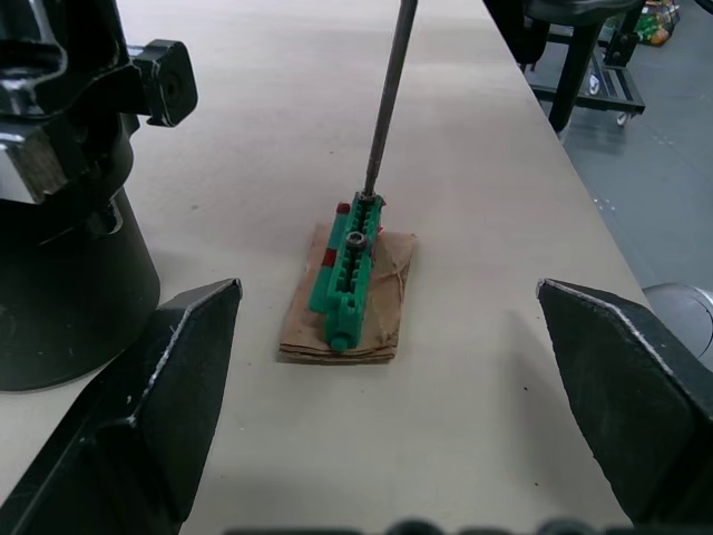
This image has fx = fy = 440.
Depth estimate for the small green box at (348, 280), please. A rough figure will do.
I'd say 10 centimetres.
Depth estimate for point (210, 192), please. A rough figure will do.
I'd say 14 centimetres.
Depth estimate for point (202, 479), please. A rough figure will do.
I'd say 8 centimetres.
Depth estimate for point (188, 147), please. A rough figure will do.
I'd say 16 centimetres.
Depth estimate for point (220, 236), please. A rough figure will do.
I'd say 13 centimetres.
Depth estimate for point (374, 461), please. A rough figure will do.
I'd say 8 centimetres.
